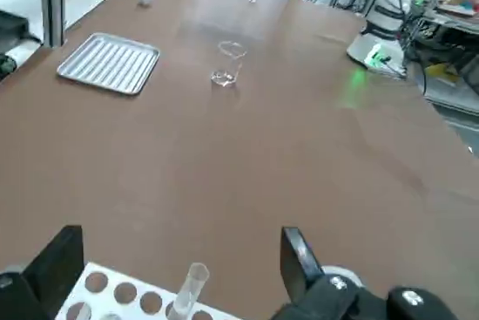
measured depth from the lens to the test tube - 30 cm
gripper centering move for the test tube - 0 cm to the right, then 10 cm down
